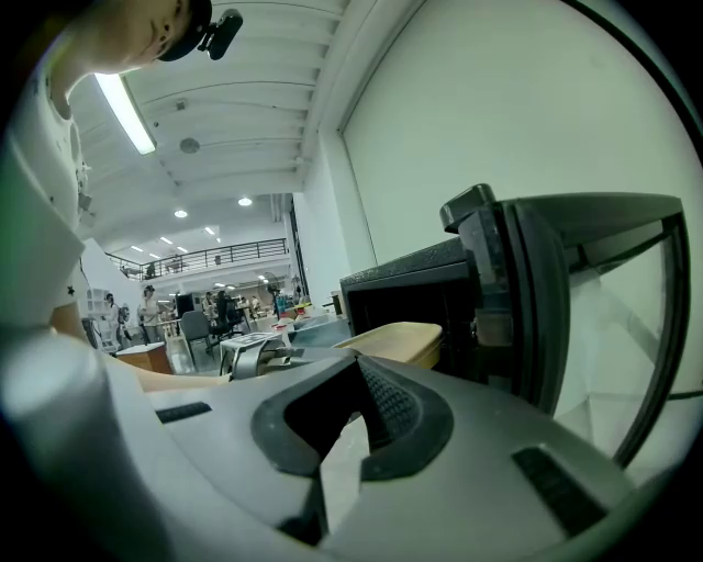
Give the 3D distance separating the surface at (223, 315) and the surface at (347, 236). Give it in m.
Answer:
3.20
The surface at (223, 315) or the surface at (320, 126): which one is farther away from the camera?
Answer:
surface at (223, 315)
Is the surface at (385, 257) in front of the surface at (263, 188), as seen from the camera? True or false?
Answer:
True
Range to the surface at (347, 236) (m)?
Answer:
1.30
Estimate, in the real 3D scene, the distance from the surface at (385, 257) to the surface at (213, 197). Give it in m.
Answer:
2.70
